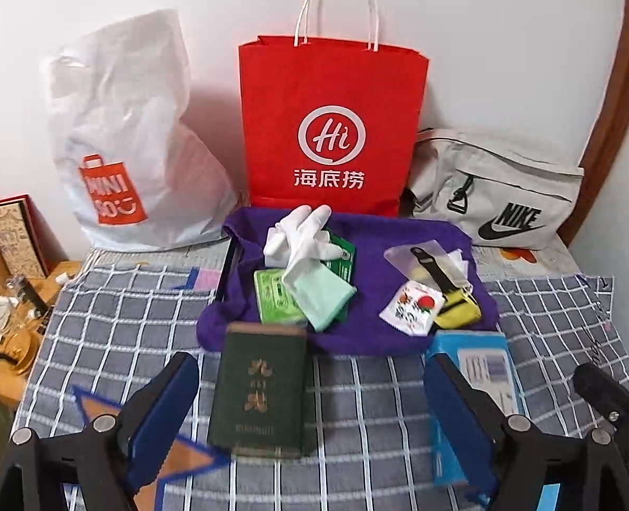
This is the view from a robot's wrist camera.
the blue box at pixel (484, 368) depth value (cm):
27.9
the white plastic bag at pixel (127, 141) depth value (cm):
29.0
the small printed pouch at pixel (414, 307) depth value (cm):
37.1
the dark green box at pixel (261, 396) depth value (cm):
24.9
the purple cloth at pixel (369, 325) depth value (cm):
37.5
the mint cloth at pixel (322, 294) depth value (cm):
36.3
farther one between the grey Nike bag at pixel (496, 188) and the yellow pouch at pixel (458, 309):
grey Nike bag
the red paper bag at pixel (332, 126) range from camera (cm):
38.1
